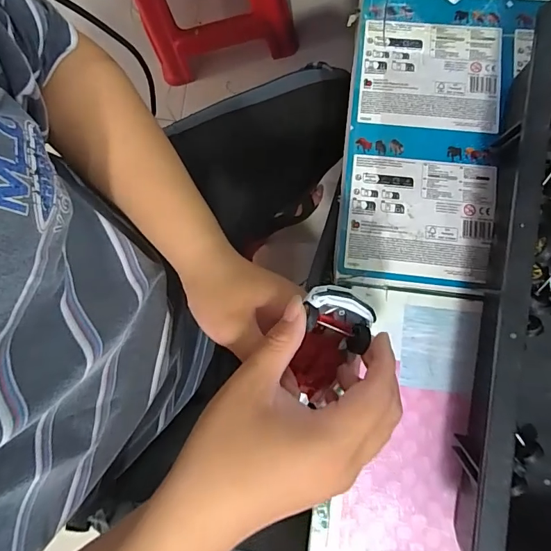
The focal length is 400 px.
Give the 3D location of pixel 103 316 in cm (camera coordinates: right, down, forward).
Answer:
(-11.8, 2.4, 29.6)

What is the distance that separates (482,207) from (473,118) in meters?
0.087

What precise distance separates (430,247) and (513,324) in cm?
11.2

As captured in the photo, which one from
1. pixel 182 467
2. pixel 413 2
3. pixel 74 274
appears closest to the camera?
pixel 182 467

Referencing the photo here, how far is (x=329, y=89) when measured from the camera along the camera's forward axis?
1.641 ft

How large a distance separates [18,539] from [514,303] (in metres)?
0.328

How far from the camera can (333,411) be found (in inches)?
9.32

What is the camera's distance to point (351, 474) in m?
0.241

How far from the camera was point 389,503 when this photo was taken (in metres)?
0.379

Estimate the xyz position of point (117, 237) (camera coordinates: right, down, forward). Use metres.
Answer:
(-0.126, -0.035, 0.330)

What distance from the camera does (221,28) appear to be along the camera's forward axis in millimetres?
924

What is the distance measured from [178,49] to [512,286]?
0.986m

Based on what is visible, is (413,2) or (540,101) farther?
(413,2)

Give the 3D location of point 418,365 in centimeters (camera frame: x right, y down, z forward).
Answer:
(12.8, 7.4, 37.4)

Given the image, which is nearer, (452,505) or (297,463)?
(297,463)

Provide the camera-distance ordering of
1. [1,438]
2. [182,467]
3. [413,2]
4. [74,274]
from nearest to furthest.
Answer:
[1,438]
[182,467]
[74,274]
[413,2]

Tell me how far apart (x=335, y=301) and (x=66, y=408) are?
0.189 m

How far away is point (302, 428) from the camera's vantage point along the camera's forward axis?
23.2 centimetres

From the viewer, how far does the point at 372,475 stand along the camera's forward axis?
38.2 centimetres

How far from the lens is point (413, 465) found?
37.6 cm

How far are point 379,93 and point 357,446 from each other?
0.304 metres

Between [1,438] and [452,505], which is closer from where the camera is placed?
[1,438]

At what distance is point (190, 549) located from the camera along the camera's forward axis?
0.237 meters
